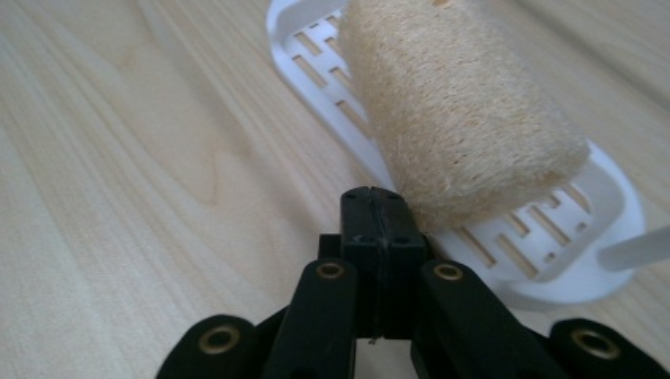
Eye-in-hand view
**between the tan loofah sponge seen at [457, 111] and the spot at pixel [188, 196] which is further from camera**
The spot at pixel [188, 196]

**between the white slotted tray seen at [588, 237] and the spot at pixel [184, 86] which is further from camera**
The spot at pixel [184, 86]

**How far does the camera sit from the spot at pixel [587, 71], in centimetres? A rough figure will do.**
16 centimetres

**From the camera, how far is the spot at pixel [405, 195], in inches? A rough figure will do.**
4 inches

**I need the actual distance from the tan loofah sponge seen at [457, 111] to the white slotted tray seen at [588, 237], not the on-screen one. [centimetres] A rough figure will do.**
7 centimetres

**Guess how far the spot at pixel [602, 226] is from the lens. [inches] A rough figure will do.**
5 inches

